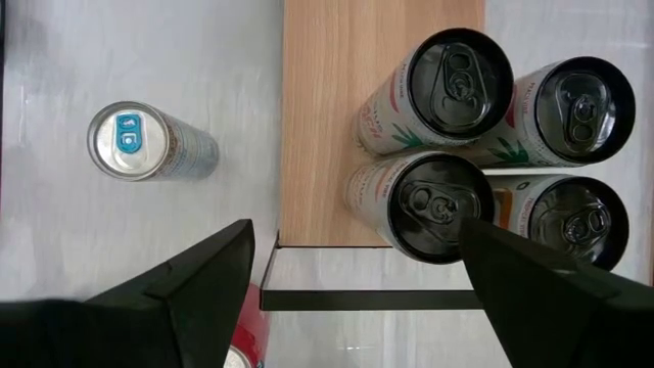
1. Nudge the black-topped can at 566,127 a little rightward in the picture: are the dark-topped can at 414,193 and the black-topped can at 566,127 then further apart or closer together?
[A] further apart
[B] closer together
A
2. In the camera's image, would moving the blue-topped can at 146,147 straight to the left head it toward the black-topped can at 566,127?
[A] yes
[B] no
B
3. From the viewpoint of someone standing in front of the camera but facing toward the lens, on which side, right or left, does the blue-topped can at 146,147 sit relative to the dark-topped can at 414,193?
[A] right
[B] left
A
